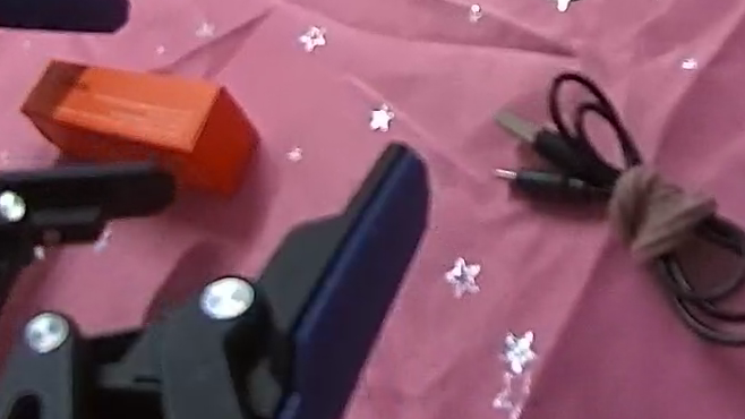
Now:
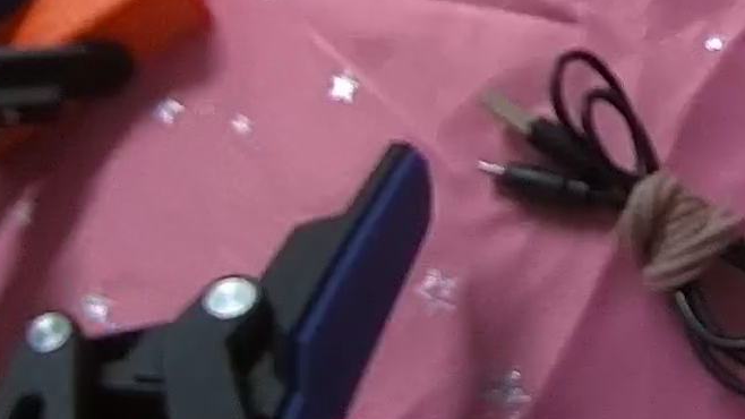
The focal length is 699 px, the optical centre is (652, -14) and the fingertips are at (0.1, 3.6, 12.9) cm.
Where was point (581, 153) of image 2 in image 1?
[576, 155]
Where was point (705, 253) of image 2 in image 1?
[679, 227]
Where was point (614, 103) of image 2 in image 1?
[602, 113]
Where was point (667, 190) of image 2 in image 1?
[646, 179]
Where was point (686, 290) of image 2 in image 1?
[666, 260]
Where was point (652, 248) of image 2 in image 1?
[637, 227]
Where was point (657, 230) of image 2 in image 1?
[639, 212]
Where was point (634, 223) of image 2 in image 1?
[620, 207]
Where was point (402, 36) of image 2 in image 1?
[427, 75]
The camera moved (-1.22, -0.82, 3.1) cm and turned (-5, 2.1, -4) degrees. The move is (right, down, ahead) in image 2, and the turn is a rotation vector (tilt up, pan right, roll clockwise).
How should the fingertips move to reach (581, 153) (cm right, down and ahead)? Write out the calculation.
In image 1: (576, 155)
Lens distortion: small
Without the rotation = (576, 155) rotated by (5, -2.1, 4) degrees = (542, 86)
Parallax in y = 86 - 153 = -67 px
Pixels from centre = 86 - (-14) = 100 px
Depth = (focal length * move down - pixels from centre * move ahead) / parallax = (699 * (-0.82) - 100 * 3.1) / (-67) = (-573.18 - 310) / (-67) = -883.18 / (-67) = 13.2 cm
Right of the camera = (x - centre x) * depth / focal length = (581 - 652) * 13.2 / 699 = -1.3 cm
Down from the camera = (y - centre y) * depth / focal length = (153 - (-14)) * 13.2 / 699 = 3.2 cm
Offset = (right, down, depth) - fingertips = (-1.3, 3.2, 13.2) - (0.1, 3.6, 12.9) = (-1.4, -0.4, 0.3) cm
Would the fingertips close on that exact spot? yes
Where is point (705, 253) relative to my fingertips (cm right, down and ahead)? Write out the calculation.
In image 1: (679, 227)
Lens distortion: small
Without the rotation = (679, 227) rotated by (5, -2.1, 4) degrees = (639, 161)
Parallax in y = 161 - 253 = -92 px
Pixels from centre = 161 - (-14) = 175 px
Depth = (focal length * move down - pixels from centre * move ahead) / parallax = (699 * (-0.82) - 175 * 3.1) / (-92) = (-573.18 - 542.5) / (-92) = -1115.68 / (-92) = 12.1 cm
Right of the camera: about 1.0 cm
Down from the camera: about 4.9 cm
Offset = (right, down, depth) - fingertips = (1.0, 4.9, 12.1) - (0.1, 3.6, 12.9) = (0.9, 1.3, -0.8) cm
Would the fingertips close on that exact spot? maybe
